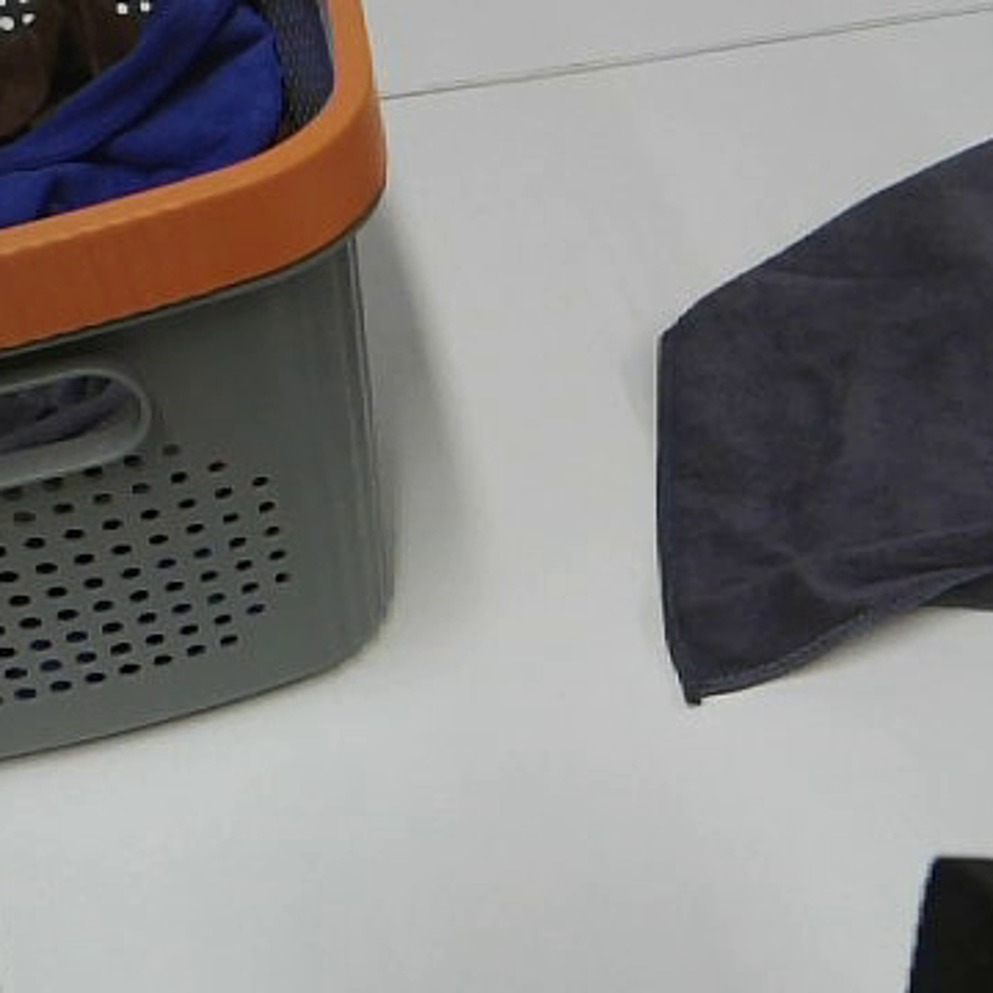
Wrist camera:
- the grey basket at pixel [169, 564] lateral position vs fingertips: Left by 7.6 centimetres.
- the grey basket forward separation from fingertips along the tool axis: 26.7 centimetres.
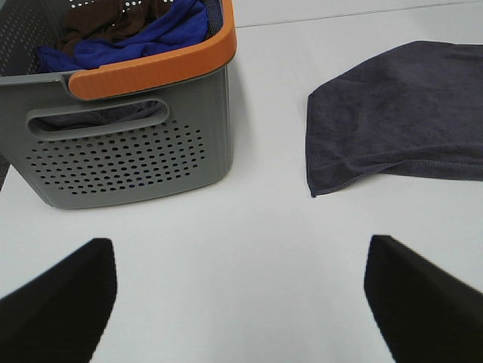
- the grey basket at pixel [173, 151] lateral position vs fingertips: Left by 6.5 centimetres.
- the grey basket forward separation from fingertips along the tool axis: 26.7 centimetres.
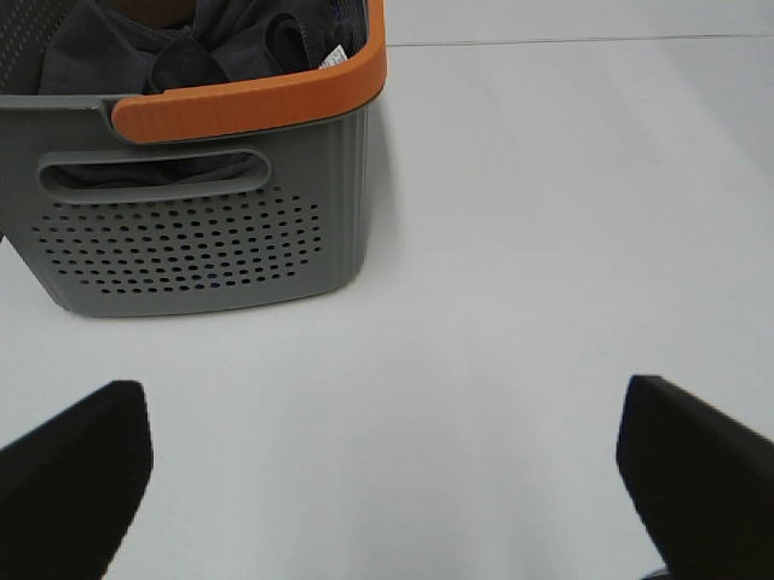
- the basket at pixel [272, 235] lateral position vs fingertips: Left by 6.8 centimetres.
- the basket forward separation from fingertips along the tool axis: 26.7 centimetres.
